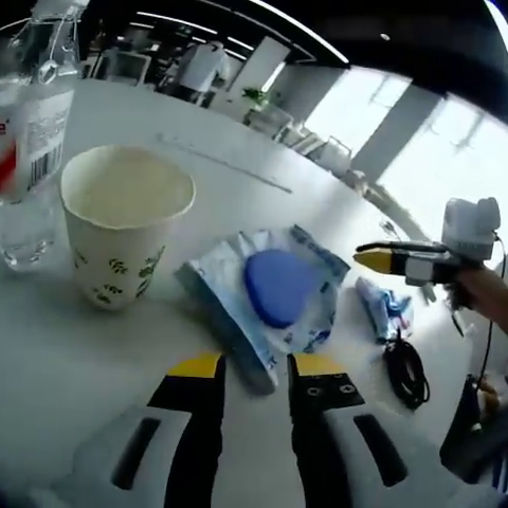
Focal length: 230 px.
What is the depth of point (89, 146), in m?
0.218
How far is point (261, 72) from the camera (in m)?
3.938
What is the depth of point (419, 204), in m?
1.886
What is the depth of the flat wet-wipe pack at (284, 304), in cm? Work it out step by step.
Real size: about 13.0 cm
Opposite edges: (238, 234), (315, 350)
Apparent size = sqrt((315 - 238)^2 + (350 - 234)^2) = 139 px
Depth = focal length * real size / apparent size = 230 * 13.0 / 139 = 21.5 cm
